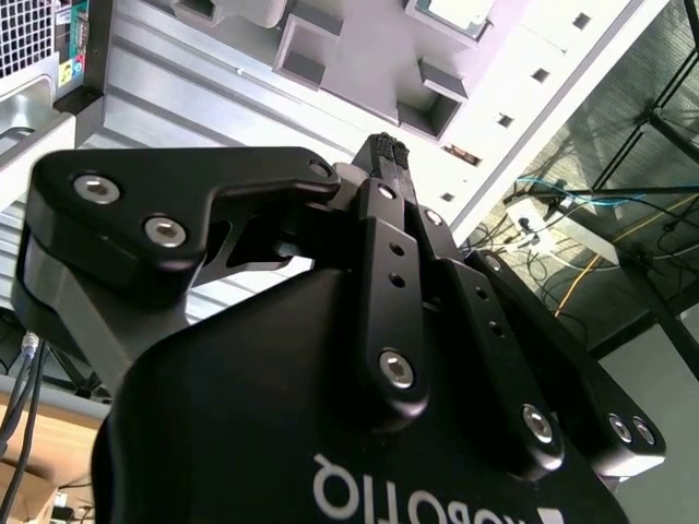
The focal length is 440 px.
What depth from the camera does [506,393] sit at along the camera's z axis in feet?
0.257

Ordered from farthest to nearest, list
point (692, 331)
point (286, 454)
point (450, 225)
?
1. point (692, 331)
2. point (450, 225)
3. point (286, 454)

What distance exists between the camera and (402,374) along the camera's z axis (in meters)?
0.071

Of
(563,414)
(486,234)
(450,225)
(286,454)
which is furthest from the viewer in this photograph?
(486,234)

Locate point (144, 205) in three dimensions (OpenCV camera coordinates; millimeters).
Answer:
(-37, -10, 78)

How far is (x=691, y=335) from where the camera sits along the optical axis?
1124 mm

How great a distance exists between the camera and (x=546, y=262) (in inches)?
58.58

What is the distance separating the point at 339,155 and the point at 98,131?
0.668 ft

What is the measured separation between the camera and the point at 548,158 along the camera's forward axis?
4.114 feet

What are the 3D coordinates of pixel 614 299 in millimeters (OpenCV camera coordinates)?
(973, 143, 1562)

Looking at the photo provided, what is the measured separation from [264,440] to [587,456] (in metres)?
0.074

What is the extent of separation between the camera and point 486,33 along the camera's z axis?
0.282m

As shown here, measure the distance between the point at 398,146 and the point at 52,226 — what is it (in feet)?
0.427

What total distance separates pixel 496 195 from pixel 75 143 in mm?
337

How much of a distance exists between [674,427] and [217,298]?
1.574 m

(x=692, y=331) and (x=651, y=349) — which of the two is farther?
(x=651, y=349)

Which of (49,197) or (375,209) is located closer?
(49,197)

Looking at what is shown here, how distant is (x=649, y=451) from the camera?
0.298 feet

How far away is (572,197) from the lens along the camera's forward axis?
1250 millimetres

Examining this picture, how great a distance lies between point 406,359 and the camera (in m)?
0.074

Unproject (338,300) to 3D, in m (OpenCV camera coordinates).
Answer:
(-0.002, 0.008, 0.089)

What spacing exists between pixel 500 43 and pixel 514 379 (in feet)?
0.931
